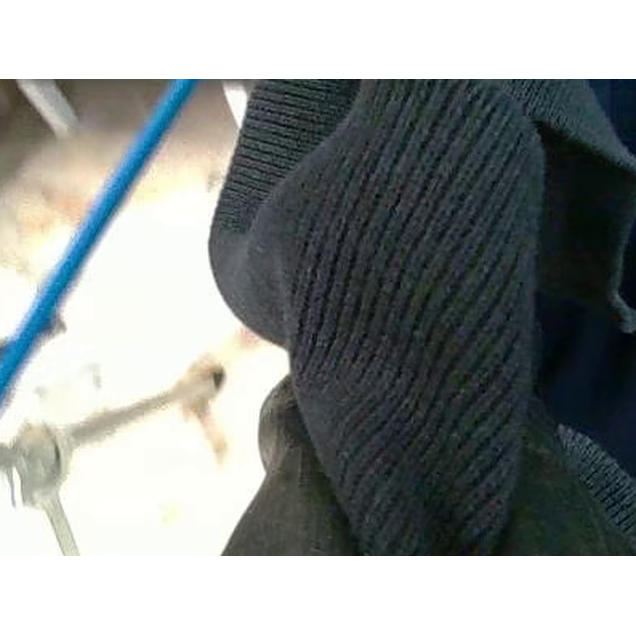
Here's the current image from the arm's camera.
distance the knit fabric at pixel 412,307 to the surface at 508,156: 16mm
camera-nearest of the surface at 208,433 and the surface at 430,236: the surface at 430,236
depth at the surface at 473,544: 54mm
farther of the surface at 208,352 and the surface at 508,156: the surface at 208,352
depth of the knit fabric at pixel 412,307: 57mm
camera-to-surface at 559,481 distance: 60mm
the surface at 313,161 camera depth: 65mm
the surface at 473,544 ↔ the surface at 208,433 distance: 874mm
